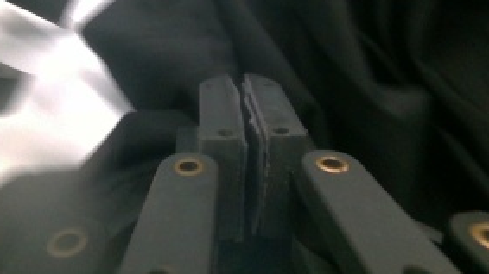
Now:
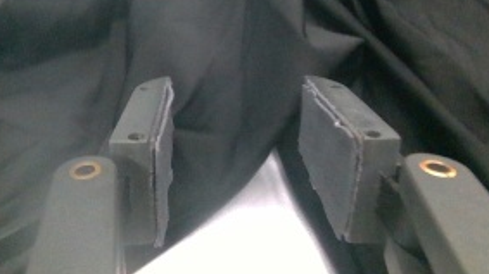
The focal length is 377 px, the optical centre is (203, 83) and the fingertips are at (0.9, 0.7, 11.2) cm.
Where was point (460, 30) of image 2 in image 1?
out of view
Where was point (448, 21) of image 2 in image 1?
out of view
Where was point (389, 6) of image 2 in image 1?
[431, 72]
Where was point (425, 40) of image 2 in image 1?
[480, 112]
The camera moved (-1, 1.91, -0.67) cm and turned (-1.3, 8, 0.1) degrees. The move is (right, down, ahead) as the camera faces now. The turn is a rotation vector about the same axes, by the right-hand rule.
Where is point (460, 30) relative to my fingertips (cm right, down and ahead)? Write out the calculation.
Match in image 1: out of view, so can't triangulate
Depth ≈ 13.3 cm
Right of the camera = (x - centre x) * depth / focal length = (460 - 203) * 13.3 / 377 = 9.1 cm
Down from the camera = (y - centre y) * depth / focal length = (30 - 83) * 13.3 / 377 = -1.9 cm
From the fingertips = (right, down, depth) - fingertips = (9.1, -1.9, 13.3) - (0.9, 0.7, 11.2) = (8.2, -2.6, 2.1) cm
Between the fingers? no
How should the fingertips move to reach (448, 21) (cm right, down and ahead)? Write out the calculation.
Match in image 1: out of view, so can't triangulate
Depth ≈ 13.5 cm
Right of the camera = (x - centre x) * depth / focal length = (448 - 203) * 13.5 / 377 = 8.8 cm
Down from the camera = (y - centre y) * depth / focal length = (21 - 83) * 13.5 / 377 = -2.2 cm
From the fingertips = (right, down, depth) - fingertips = (8.8, -2.2, 13.5) - (0.9, 0.7, 11.2) = (7.9, -2.9, 2.3) cm
Between the fingers? no
